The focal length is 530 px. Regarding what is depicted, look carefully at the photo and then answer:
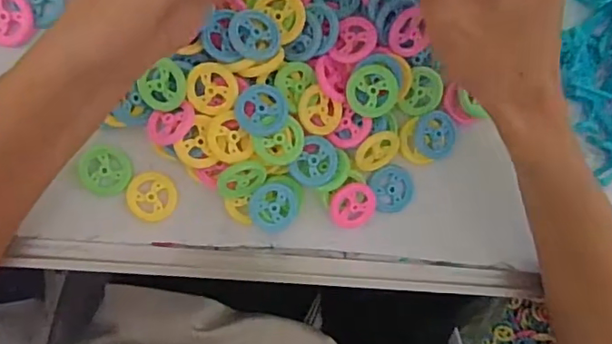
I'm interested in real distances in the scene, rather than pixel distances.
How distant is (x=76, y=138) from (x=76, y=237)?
3.59 inches

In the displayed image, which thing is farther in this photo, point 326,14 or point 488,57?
point 326,14

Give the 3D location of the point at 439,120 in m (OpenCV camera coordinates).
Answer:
(0.083, -0.032, 0.342)

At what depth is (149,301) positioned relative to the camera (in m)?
0.42

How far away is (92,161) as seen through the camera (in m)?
0.30

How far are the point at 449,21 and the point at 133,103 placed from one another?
17.5cm

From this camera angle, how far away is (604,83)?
1.187ft

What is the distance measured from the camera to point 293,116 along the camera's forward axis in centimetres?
31.3

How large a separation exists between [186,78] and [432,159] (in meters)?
0.16

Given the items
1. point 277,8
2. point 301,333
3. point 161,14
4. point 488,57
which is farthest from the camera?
point 301,333

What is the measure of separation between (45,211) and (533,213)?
28.4cm

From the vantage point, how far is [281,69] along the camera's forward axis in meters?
0.31

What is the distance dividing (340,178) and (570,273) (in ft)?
0.47

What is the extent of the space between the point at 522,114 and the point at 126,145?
215 millimetres

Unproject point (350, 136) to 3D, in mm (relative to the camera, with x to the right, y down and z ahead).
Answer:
(26, -21, 327)

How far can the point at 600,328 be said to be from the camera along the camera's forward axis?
0.32 meters

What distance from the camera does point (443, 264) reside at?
352 mm

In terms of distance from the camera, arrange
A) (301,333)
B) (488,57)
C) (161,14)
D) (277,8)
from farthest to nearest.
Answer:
(301,333)
(277,8)
(488,57)
(161,14)

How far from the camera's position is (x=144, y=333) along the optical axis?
1.333 ft

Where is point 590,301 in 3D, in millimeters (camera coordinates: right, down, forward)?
(164, 76, 313)

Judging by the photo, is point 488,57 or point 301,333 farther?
point 301,333

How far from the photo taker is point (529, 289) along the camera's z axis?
0.36 meters

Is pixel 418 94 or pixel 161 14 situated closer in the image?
pixel 161 14
